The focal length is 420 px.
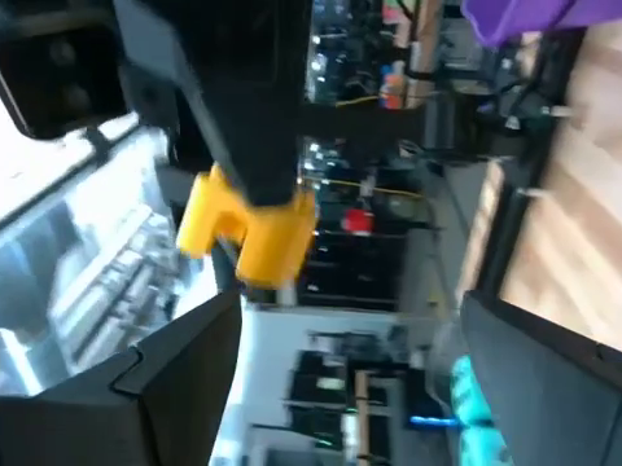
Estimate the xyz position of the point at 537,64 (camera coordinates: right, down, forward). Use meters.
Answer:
(0.284, -0.213, 0.521)

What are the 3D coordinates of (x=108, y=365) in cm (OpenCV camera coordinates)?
(-3.2, 2.1, 6.6)

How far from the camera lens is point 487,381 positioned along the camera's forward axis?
92 mm

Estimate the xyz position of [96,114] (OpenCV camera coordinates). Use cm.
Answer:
(-8.6, -4.8, 16.9)

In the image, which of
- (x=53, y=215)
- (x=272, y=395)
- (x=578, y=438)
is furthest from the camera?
(x=272, y=395)

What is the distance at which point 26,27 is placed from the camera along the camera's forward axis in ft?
0.461

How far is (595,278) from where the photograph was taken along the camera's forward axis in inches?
16.28

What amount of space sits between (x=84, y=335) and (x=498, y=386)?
12.121ft

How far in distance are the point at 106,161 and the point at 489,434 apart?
2.264 m

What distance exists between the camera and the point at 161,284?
431.8cm

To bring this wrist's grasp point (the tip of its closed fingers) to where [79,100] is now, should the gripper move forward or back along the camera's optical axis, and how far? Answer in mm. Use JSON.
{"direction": "forward", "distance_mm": 54}

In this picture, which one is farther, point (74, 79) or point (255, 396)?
point (255, 396)

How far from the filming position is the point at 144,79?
0.528ft

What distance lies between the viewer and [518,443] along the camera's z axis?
81 mm

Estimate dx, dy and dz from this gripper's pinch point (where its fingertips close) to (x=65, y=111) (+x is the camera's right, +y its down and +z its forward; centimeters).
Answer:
(-10.7, -6.7, 5.3)

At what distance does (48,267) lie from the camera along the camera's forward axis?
2193 millimetres

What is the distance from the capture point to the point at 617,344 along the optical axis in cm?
37.3

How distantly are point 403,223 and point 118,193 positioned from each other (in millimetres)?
3095

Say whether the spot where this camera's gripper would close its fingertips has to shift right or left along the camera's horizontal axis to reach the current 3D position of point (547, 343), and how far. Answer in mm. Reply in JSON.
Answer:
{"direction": "right", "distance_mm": 30}

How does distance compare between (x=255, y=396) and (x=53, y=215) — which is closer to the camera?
(x=53, y=215)

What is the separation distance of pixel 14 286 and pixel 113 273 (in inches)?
62.68

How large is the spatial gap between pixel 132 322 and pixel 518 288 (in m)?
3.859

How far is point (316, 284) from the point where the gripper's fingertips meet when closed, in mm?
5619

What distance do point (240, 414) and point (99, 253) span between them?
240.8 centimetres

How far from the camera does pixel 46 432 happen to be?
0.131 feet

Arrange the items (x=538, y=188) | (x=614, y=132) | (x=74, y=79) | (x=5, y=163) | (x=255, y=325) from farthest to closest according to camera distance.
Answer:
(x=255, y=325) → (x=5, y=163) → (x=538, y=188) → (x=614, y=132) → (x=74, y=79)
